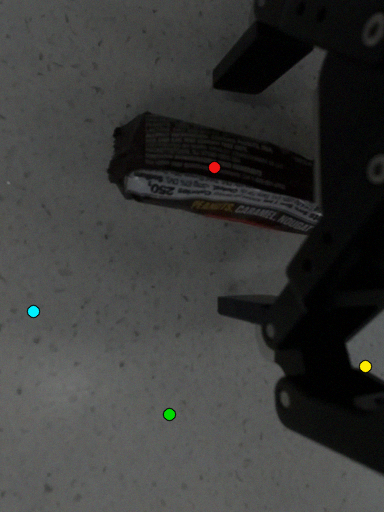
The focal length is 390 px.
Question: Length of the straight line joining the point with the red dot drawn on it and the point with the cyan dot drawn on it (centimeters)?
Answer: Approx. 8.5cm

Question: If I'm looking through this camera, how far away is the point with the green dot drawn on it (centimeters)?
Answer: Approx. 16.2cm

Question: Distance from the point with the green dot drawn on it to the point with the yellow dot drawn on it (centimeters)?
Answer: Approx. 11.2cm

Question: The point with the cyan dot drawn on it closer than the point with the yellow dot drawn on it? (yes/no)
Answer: Yes

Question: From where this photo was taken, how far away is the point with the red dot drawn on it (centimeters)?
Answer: Approx. 14.3cm

